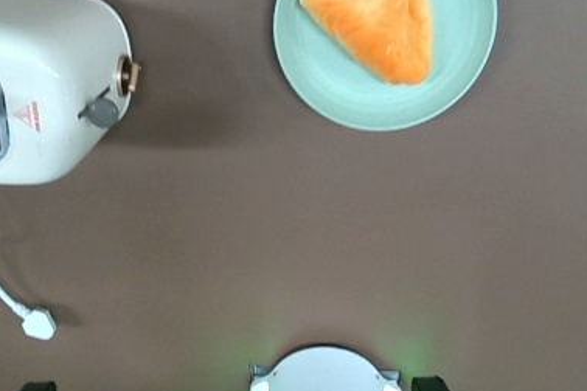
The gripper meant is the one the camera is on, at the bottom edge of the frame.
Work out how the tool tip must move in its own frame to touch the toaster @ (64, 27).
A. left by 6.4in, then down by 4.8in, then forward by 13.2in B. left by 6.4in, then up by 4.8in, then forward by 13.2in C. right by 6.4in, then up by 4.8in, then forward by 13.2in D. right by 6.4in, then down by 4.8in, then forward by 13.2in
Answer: B
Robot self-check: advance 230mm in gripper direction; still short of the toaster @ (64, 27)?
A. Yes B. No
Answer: A
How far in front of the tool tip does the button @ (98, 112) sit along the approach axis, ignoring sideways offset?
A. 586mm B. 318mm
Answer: B
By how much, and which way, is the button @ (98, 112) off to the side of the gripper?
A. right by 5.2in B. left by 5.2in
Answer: B
